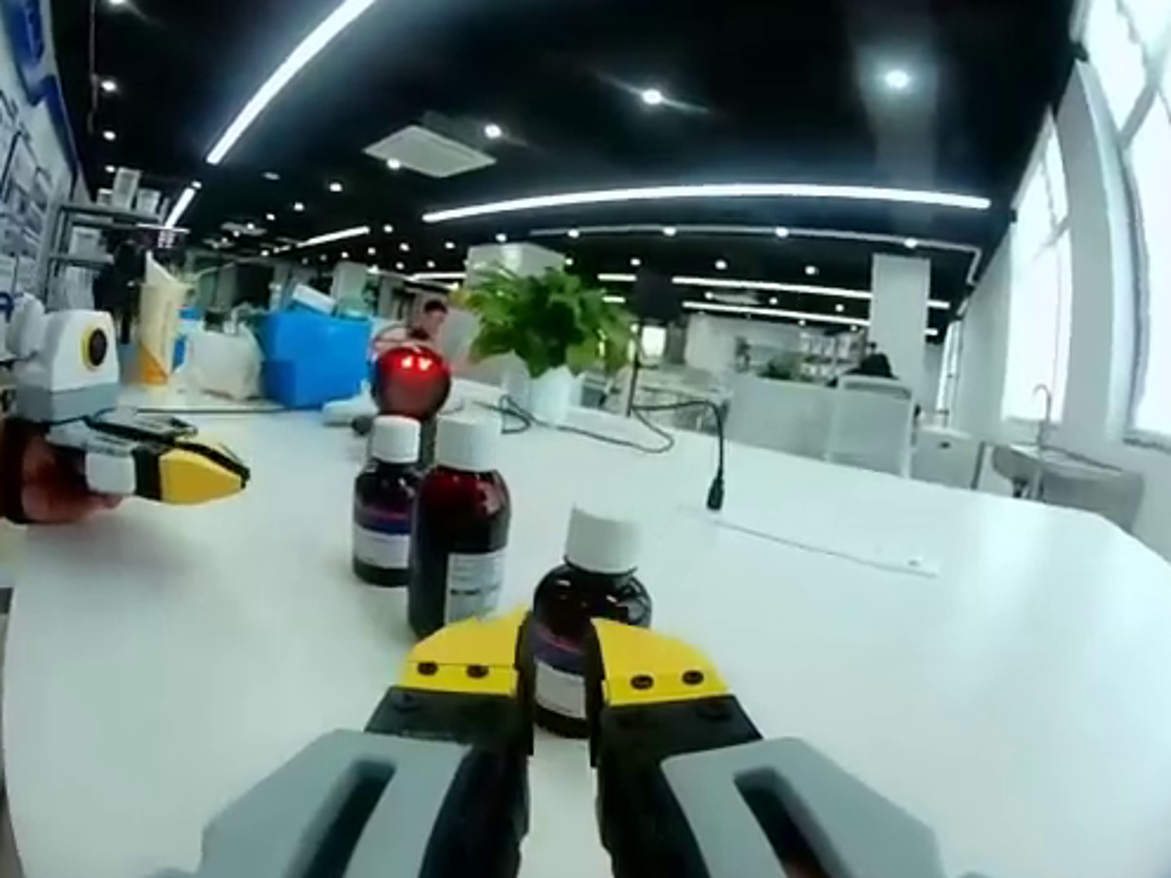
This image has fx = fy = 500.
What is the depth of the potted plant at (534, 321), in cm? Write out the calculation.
True size ≈ 26.6 cm
Edge pixels: (490, 274), (582, 372)
Size in pixels = √((582 − 490)² + (372 − 274)²) = 134 px
Depth = focal length × true size ÷ size in pixels = 500 × 26.6 ÷ 134 = 99.3 cm
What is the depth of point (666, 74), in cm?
280.5
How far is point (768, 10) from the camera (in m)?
2.029
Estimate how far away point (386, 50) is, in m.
2.762
